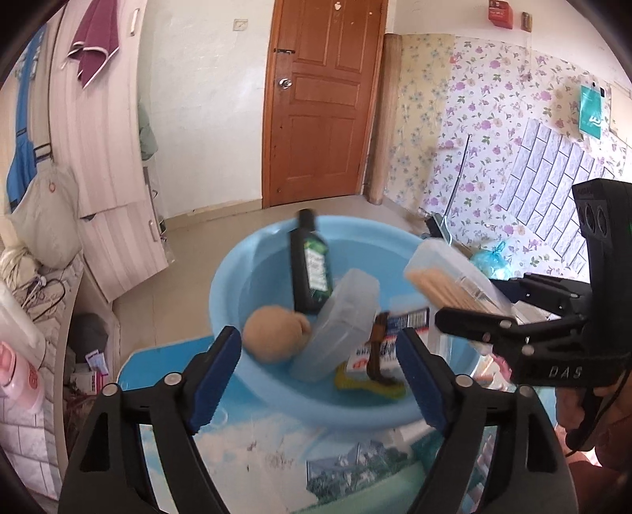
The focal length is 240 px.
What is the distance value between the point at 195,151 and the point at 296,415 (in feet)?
4.87

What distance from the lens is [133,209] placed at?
0.70 meters

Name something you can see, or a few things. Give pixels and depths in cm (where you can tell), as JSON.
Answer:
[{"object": "dark bottle", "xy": [310, 269]}, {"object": "frosted plastic box", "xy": [336, 324], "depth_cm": 16.2}, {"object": "labelled packet", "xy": [389, 344], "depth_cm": 15.9}, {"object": "table", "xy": [261, 471], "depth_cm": 15.1}, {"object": "tan ball", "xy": [273, 334], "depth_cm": 16.2}]

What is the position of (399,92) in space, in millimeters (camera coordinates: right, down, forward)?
(640, -1342, 1458)

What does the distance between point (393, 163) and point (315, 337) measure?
193.1 centimetres

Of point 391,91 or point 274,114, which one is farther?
point 391,91

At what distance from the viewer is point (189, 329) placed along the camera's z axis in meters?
0.87

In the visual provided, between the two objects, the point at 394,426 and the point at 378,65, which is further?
the point at 378,65

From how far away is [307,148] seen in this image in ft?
5.00

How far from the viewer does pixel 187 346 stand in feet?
0.81

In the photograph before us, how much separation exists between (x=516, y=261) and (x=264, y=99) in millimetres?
1806

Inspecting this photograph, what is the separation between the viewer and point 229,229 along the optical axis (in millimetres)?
1461

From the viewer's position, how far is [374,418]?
119 millimetres

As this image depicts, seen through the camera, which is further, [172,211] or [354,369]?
[172,211]

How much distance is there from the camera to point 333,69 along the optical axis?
1.22 meters

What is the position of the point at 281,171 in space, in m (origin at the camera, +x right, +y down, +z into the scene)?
(-0.241, -0.633, 1.544)

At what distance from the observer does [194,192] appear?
1.35 meters

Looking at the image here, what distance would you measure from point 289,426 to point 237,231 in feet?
4.58
